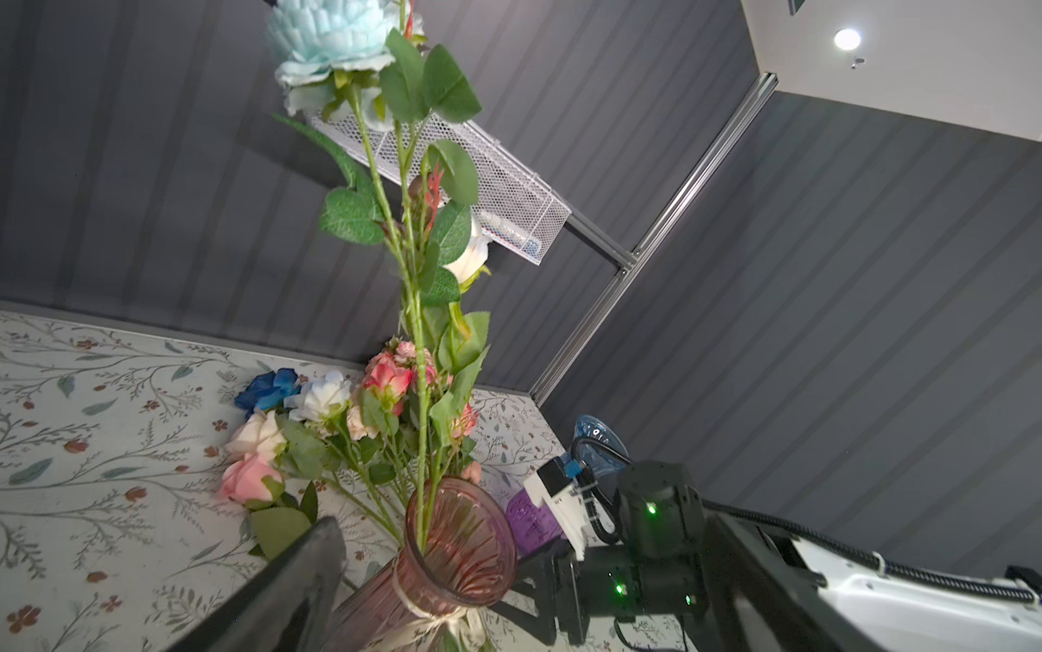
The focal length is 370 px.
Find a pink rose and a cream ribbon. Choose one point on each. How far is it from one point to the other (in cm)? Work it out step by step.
Pink rose: at (240, 483), depth ≈ 38.5 cm
Cream ribbon: at (464, 626), depth ≈ 28.6 cm
Gap across the image ≈ 26.1 cm
Depth gap = 38.5 - 28.6 = 9.9 cm
Distance = √(gap across the image² + depth gap²) = √(26.1² + 9.9²) = 27.9 cm
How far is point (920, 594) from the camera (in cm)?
29.4
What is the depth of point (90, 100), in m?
0.391
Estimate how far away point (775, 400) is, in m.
0.712
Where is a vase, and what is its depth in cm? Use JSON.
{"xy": [392, 599], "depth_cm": 27.5}
